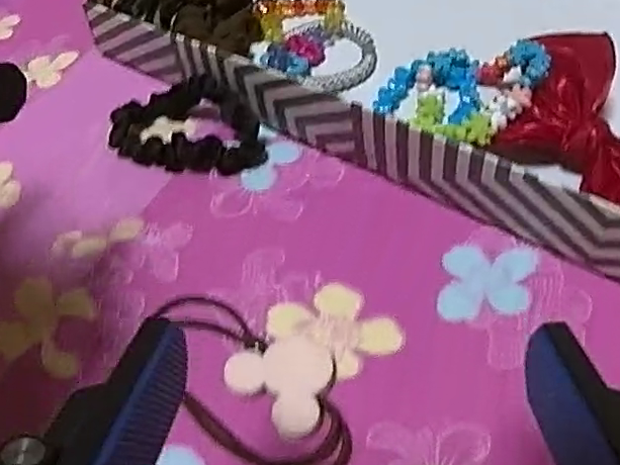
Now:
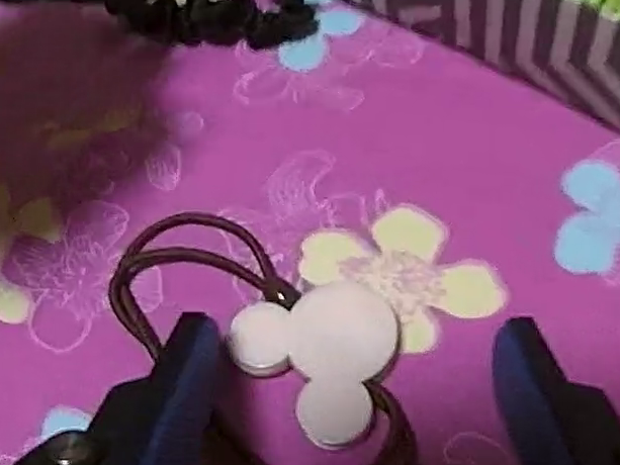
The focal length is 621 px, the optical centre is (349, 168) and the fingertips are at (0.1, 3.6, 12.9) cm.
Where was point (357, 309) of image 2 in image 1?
[306, 352]
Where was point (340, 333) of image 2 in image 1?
[296, 367]
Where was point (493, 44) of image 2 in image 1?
[392, 167]
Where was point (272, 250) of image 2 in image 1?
[247, 317]
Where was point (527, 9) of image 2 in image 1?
[412, 145]
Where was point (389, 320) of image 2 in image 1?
[327, 358]
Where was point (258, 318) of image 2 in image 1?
[242, 361]
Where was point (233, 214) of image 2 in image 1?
[218, 294]
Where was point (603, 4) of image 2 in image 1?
[467, 135]
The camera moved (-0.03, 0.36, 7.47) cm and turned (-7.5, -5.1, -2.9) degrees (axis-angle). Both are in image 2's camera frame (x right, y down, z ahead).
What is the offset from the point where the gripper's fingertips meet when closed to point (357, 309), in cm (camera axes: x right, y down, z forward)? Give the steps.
Same point in image 1: (306, 352)
Lens distortion: too large to triangulate
Depth by eye ≈ 12.8 cm
Right of the camera = (x - centre x) × depth / focal length = (357 - 349) × 12.8 / 621 = 0.2 cm
Down from the camera = (y - centre y) × depth / focal length = (309 - 168) × 12.8 / 621 = 2.9 cm
Offset = (right, down, depth) - fingertips = (0.2, 2.9, 12.8) - (0.1, 3.6, 12.9) = (0.1, -0.7, -0.1) cm
Between the fingers? yes
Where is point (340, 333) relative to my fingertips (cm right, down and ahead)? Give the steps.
Same point in image 1: (296, 367)
Lens distortion: too large to triangulate
Depth by eye ≈ 12.5 cm
Right of the camera = (x - centre x) × depth / focal length = (340 - 349) × 12.5 / 621 = -0.2 cm
Down from the camera = (y - centre y) × depth / focal length = (333 - 168) × 12.5 / 621 = 3.3 cm
Offset = (right, down, depth) - fingertips = (-0.2, 3.3, 12.5) - (0.1, 3.6, 12.9) = (-0.3, -0.3, -0.4) cm
Between the fingers? yes
